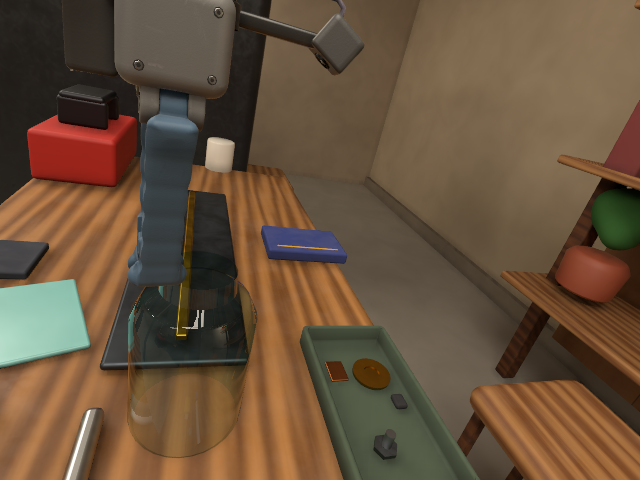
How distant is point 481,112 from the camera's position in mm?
3019

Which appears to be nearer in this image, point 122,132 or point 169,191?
point 169,191

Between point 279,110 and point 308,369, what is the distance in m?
4.015

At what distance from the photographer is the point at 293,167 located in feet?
14.778

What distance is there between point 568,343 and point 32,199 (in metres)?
2.325

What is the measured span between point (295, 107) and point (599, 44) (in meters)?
2.811

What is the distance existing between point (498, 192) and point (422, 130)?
129.3 cm

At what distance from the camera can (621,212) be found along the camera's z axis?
1.400 meters

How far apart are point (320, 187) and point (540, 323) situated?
294.0 cm

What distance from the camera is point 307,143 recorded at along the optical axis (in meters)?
4.414

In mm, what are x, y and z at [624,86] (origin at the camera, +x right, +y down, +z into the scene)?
(1669, -841, 2018)

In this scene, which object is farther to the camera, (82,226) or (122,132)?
(122,132)

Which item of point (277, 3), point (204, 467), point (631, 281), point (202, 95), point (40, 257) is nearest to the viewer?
point (202, 95)

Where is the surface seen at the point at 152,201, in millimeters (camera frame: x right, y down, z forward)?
(-89, -21, 196)

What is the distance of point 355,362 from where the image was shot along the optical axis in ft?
1.770

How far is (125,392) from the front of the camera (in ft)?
1.393

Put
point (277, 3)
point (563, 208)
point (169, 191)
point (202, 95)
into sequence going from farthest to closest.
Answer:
point (277, 3), point (563, 208), point (169, 191), point (202, 95)

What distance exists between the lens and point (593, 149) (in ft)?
7.049

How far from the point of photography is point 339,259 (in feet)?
2.712

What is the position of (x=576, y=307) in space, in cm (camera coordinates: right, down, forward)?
(106.0, 27.9, 152.2)

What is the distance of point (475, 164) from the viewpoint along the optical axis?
3.037 m

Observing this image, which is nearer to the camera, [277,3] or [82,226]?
[82,226]

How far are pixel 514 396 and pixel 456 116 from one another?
296.5 centimetres
